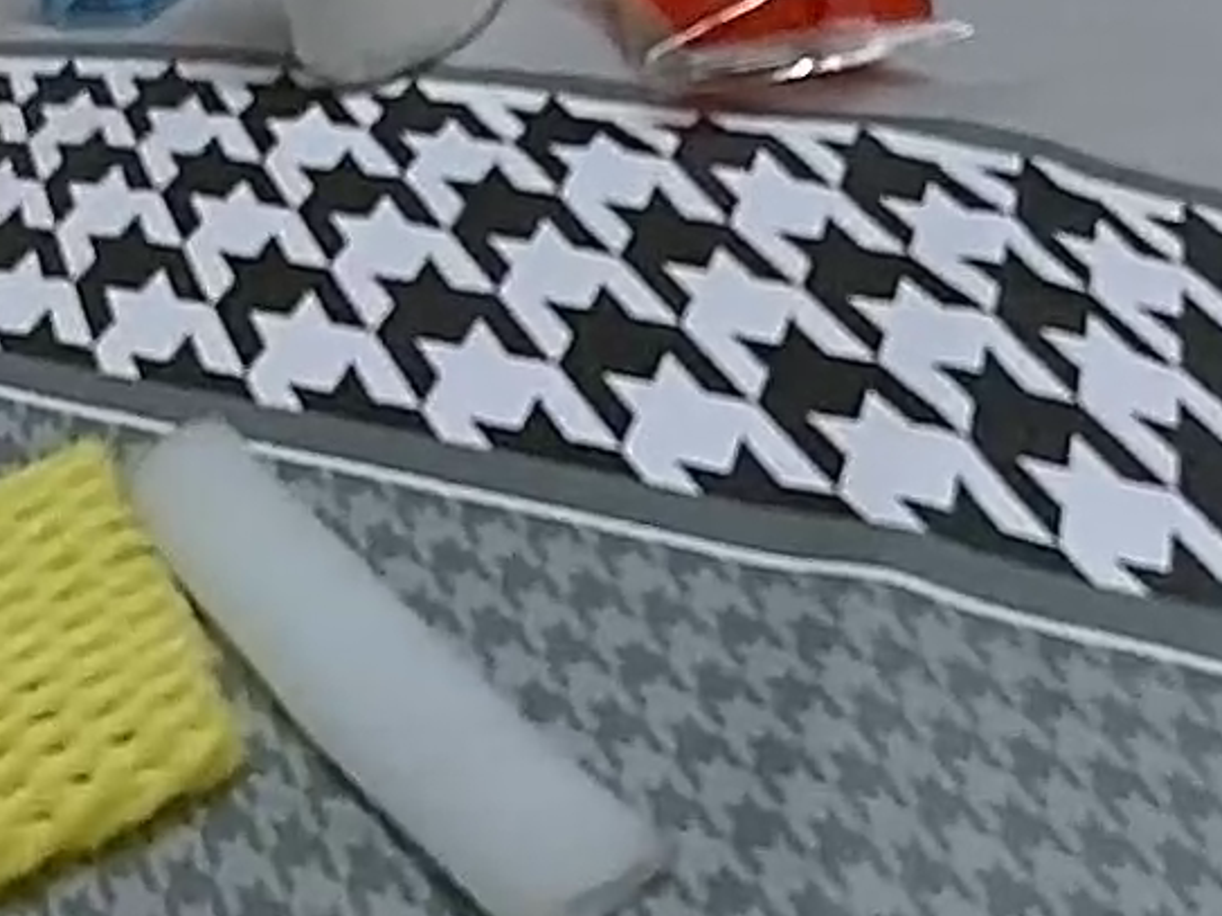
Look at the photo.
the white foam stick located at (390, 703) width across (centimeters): 2.2
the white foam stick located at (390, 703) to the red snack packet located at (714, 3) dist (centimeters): 19.0
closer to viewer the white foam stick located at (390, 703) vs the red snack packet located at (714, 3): white foam stick
